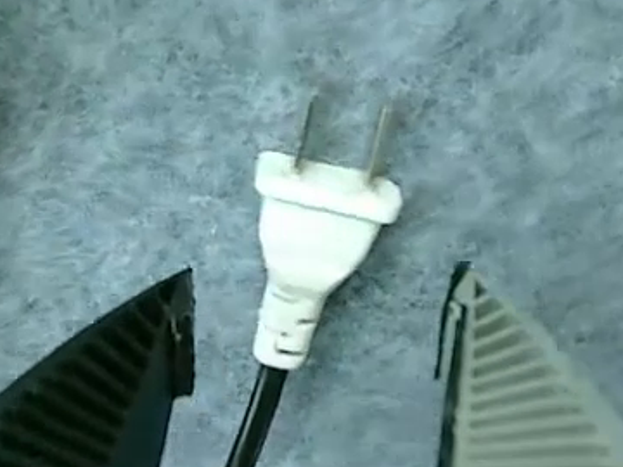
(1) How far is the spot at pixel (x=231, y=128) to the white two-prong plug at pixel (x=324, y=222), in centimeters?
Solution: Approx. 2.4cm.
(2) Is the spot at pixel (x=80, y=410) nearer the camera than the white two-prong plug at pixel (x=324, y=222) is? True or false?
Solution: True.
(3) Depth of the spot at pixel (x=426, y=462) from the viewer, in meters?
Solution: Approx. 0.182m.
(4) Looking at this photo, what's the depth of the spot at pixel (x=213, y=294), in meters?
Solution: Approx. 0.158m.
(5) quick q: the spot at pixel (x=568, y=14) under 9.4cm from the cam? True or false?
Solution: False.
